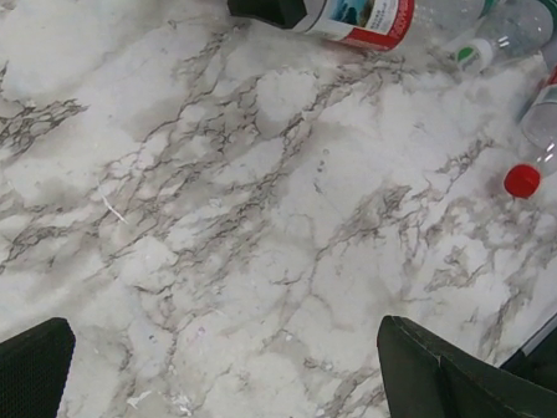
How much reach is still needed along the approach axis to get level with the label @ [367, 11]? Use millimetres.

About 364 mm.

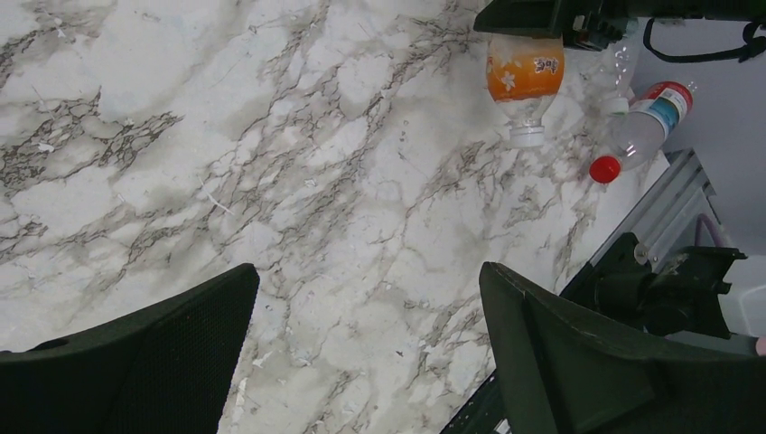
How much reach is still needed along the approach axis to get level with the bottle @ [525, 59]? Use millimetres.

About 222 mm.

